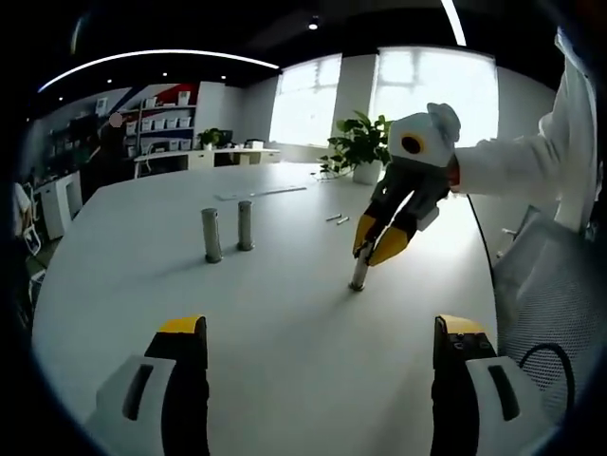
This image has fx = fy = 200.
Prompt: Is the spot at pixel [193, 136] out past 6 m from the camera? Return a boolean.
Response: false

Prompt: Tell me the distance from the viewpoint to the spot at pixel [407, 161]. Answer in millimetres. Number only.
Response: 207

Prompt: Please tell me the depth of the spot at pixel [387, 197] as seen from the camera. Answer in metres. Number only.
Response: 0.220

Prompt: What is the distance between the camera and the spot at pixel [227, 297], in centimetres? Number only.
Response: 17.8

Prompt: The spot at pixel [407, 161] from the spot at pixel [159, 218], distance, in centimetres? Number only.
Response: 43.0

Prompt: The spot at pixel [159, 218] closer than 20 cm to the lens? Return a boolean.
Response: false

